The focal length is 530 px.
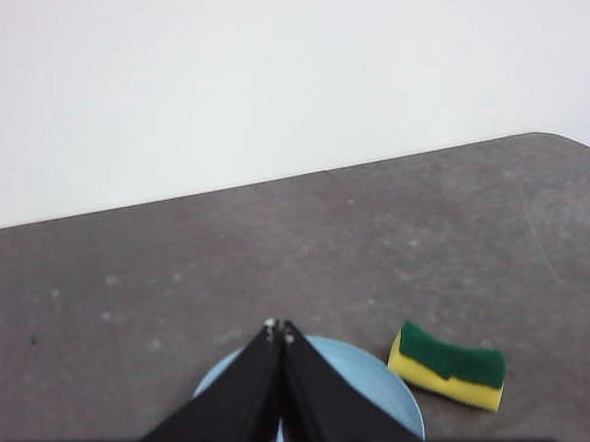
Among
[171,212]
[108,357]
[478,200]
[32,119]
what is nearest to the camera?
[108,357]

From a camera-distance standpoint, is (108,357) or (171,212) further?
(171,212)

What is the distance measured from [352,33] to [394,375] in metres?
0.574

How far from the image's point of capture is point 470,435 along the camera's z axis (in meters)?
0.473

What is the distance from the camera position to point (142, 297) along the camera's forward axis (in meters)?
0.634

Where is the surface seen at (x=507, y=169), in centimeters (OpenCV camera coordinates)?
(38.6, -9.3, 99.1)

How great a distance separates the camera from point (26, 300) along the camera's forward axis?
2.043 ft

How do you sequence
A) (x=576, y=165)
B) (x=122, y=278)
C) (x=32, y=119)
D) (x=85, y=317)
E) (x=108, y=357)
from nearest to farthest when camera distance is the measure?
(x=108, y=357), (x=85, y=317), (x=122, y=278), (x=32, y=119), (x=576, y=165)

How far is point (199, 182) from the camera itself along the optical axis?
87.5 centimetres

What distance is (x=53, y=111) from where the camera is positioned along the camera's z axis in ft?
2.388

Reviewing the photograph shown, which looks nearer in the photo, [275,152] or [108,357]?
[108,357]

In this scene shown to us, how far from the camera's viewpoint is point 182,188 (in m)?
0.866

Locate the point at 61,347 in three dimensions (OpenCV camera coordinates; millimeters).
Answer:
(-246, 133, 555)

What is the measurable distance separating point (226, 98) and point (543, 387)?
580mm

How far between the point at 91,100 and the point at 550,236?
2.232ft

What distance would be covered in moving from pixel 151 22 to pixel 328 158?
0.382 metres

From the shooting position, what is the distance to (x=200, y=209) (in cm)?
83.3

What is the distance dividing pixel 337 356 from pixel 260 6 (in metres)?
0.520

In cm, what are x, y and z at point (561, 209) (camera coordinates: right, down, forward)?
(41.8, -1.7, 85.7)

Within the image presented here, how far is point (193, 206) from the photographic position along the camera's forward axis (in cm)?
84.4

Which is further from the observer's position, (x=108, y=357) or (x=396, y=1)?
(x=396, y=1)

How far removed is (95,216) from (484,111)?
2.464 ft

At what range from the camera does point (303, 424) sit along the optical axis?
0.089m
